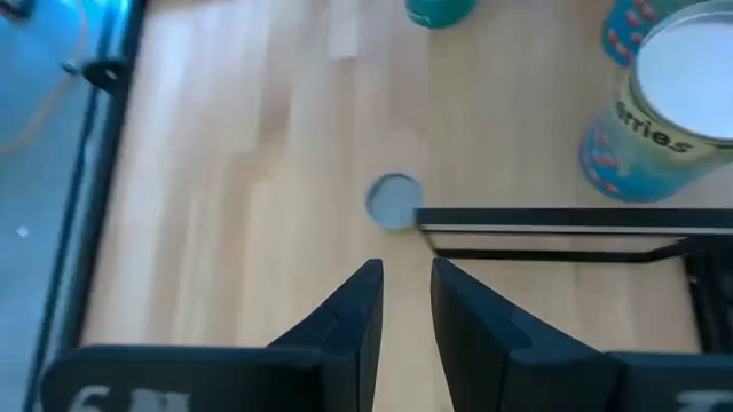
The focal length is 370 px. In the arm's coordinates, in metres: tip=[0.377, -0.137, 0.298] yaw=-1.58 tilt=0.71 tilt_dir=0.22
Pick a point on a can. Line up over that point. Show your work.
Can: at (657, 141)
Where the gripper would land: (437, 321)
Error right in the picture ≈ 0.116 m
Error up in the picture ≈ 0.070 m
Picture right, in the arm's axes = (cos(yaw), sin(yaw)) = (cos(-1.58), sin(-1.58)) = (-0.009, -1.000)
Picture up, in the arm's axes = (-sin(yaw), cos(yaw)) = (1.000, -0.009)
Move = error right · picture right + error up · picture up = 0.116 · (-0.009, -1.000) + 0.070 · (1.000, -0.009) = (0.069, -0.117) m
Goal = tip + move = (0.377, -0.137) + (0.069, -0.117) = (0.446, -0.254) m
Length of the move = √(0.069² + (-0.117)²) = 0.136 m
Already lined up (within 0.02 m)? 0.136 ≥ 0.02, so no
